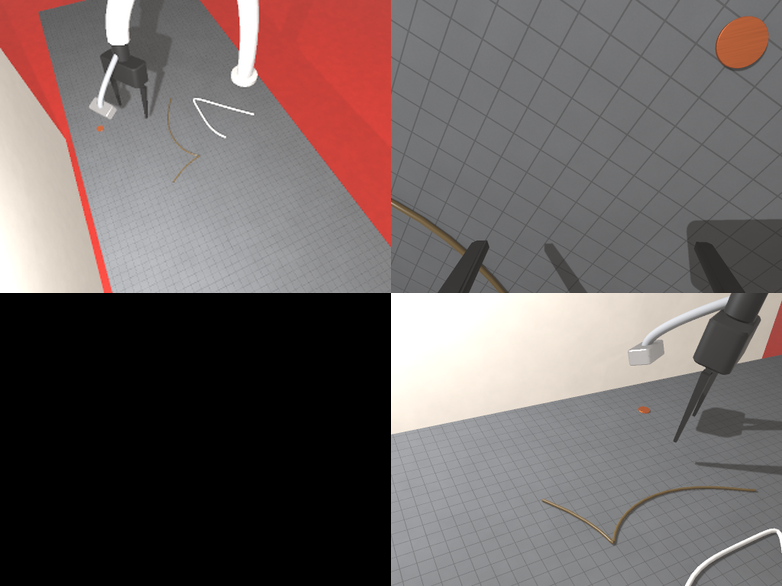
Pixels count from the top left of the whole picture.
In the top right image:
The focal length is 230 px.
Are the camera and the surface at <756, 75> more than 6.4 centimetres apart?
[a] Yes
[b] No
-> a
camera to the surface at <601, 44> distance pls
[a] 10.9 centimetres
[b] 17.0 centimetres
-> a
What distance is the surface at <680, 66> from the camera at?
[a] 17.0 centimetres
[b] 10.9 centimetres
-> b
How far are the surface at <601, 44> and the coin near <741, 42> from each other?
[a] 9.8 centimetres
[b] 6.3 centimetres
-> b
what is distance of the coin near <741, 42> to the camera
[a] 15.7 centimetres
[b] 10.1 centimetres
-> b
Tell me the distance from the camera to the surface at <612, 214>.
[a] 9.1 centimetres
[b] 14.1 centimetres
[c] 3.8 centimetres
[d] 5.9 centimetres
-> b
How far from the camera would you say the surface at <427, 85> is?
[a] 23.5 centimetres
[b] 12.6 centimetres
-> b
